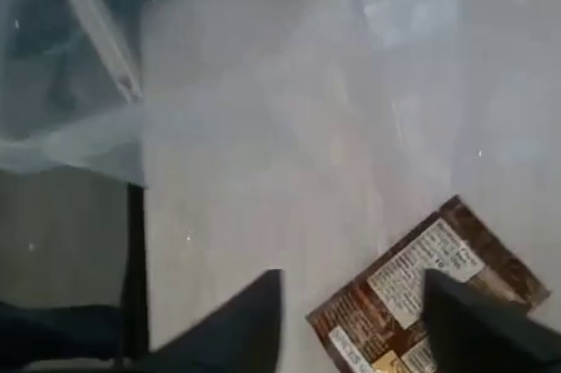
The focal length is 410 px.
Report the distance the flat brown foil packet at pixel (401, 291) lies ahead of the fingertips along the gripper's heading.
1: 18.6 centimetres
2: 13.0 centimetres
2
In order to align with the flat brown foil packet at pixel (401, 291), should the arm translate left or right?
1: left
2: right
2
